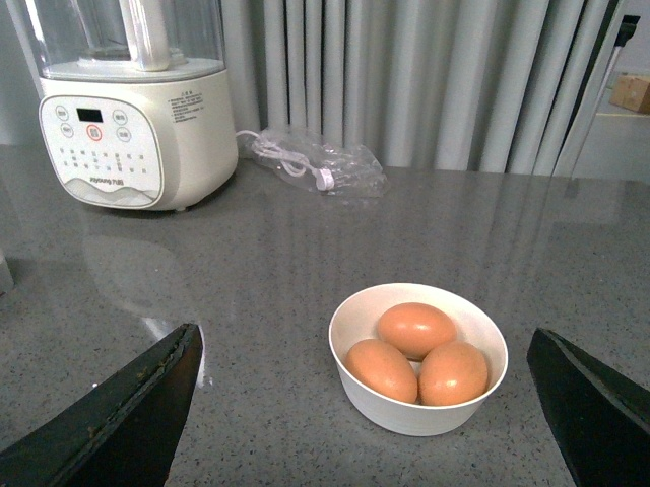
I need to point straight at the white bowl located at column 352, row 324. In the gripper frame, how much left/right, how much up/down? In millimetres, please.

12 to the right and 131 down

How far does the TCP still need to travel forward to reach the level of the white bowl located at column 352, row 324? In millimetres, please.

158

